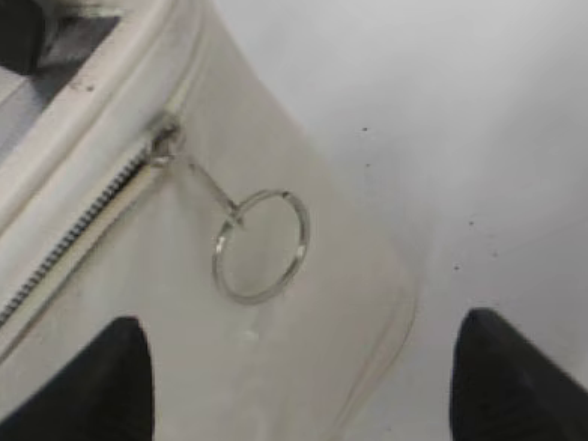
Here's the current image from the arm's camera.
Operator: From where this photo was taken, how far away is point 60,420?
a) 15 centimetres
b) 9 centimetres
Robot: b
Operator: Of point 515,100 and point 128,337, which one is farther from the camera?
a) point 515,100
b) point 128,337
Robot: a
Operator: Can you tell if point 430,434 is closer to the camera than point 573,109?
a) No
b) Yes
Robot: b
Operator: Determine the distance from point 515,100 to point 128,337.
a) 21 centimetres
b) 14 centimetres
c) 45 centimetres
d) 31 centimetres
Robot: a
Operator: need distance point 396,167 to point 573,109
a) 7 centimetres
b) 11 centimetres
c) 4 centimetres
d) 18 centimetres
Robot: a
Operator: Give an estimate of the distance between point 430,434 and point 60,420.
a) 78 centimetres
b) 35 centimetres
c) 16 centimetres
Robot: c
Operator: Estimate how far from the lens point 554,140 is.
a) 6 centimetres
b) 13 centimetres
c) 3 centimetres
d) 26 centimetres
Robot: d
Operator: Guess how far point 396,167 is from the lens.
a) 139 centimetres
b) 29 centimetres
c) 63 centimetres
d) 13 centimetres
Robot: b
